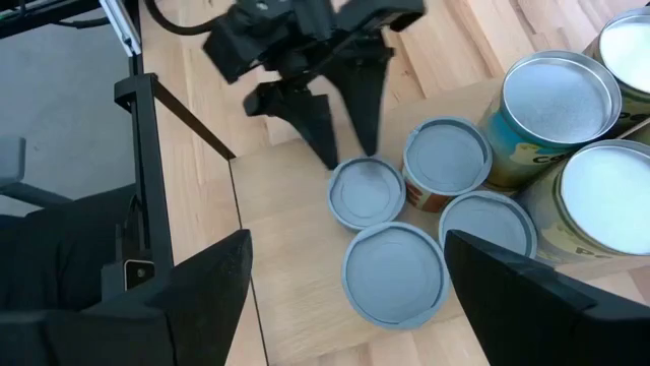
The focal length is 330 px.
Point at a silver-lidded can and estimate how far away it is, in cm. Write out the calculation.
Position in the image: (448, 151)
Edge pixels: (405, 182), (482, 135)
Size in the image = √((482 − 405)² + (182 − 135)²) = 90 px
Real size ≈ 6.8 cm
Distance from the camera = focal length × real size ÷ size in the image = 330 × 6.8 ÷ 90 = 24.9 cm
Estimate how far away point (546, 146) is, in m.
0.207
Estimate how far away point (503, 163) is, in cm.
24.6
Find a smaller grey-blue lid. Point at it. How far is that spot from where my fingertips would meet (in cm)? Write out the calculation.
Where the fingertips would meet: at (354, 241), depth ≈ 10.9 cm
Smaller grey-blue lid: at (393, 272), depth ≈ 20.8 cm
Forward = object depth − fingertip depth = 20.8 − 10.9 = 9.9 cm
Right of the fingertips ≈ 3.4 cm
Down from the fingertips ≈ 3.7 cm
Total distance = √(forward² + right² + down²) = √(9.9² + 3.4² + 3.7²) = 11.1 cm
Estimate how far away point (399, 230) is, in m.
0.215
